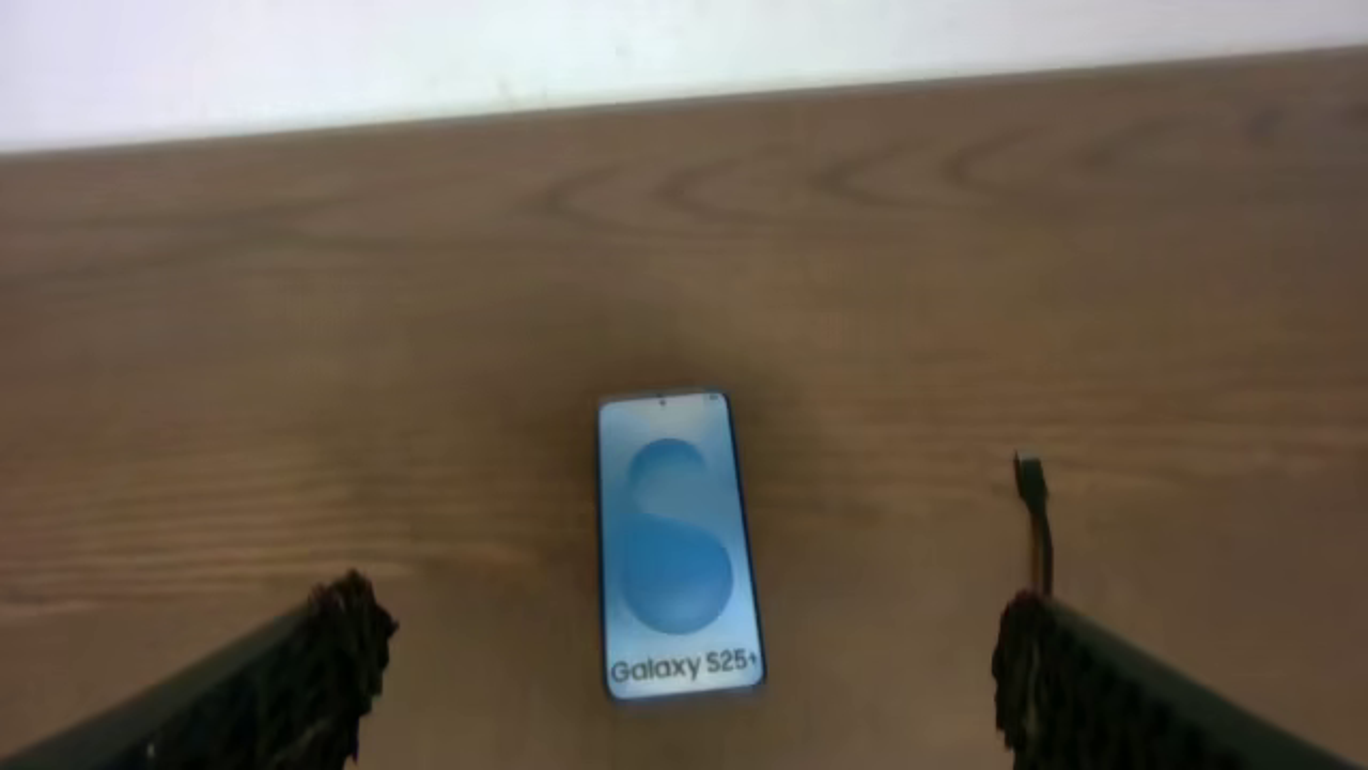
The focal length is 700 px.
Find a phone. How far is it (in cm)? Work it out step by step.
Position in the image: (676, 584)
Endpoints: (655, 395), (687, 691)
Apparent size = √((687 − 655)² + (691 − 395)²) = 298 px
True size ≈ 15.2 cm
Depth = focal length × true size ÷ apparent size = 700 × 15.2 ÷ 298 = 35.7 cm
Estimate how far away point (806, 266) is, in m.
0.45
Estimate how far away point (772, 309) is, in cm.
43.0
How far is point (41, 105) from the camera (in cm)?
47.7
